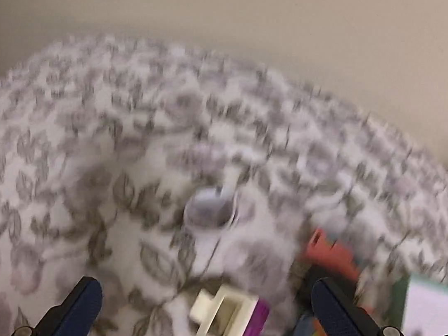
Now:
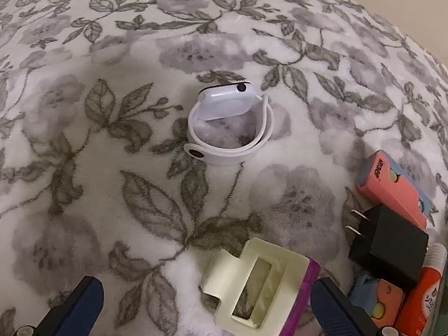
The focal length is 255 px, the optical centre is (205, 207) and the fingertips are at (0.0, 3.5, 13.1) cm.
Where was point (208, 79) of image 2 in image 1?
[199, 179]
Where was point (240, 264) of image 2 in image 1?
[214, 301]
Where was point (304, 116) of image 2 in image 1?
[266, 204]
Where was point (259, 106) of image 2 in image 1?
[231, 201]
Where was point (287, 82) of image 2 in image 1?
[255, 179]
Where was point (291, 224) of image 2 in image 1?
[251, 279]
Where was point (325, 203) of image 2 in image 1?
[276, 265]
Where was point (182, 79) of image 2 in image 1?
[181, 178]
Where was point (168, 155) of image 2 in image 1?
[170, 233]
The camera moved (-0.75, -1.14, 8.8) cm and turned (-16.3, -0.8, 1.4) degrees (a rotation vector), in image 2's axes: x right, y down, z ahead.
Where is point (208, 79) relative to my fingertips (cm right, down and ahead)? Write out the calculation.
Same point in image 1: (199, 179)
Lens distortion: too large to triangulate
Depth ≈ 18.3 cm
Right of the camera ≈ 0.2 cm
Down from the camera ≈ -10.1 cm
From the fingertips = (right, down, depth) - fingertips = (0.2, -10.1, 18.3) - (0.0, 3.5, 13.1) = (0.2, -13.6, 5.2) cm
Between the fingers? no
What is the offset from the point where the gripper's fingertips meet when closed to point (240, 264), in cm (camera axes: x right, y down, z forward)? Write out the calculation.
Same point in image 1: (214, 301)
Lens distortion: too large to triangulate
Depth ≈ 12.9 cm
Right of the camera = (x - centre x) * depth / focal length = (240 - 205) * 12.9 / 255 = 1.8 cm
Down from the camera = (y - centre y) * depth / focal length = (264 - 207) * 12.9 / 255 = 2.9 cm
From the fingertips = (right, down, depth) - fingertips = (1.8, 2.9, 12.9) - (0.0, 3.5, 13.1) = (1.8, -0.6, -0.2) cm
Between the fingers? yes
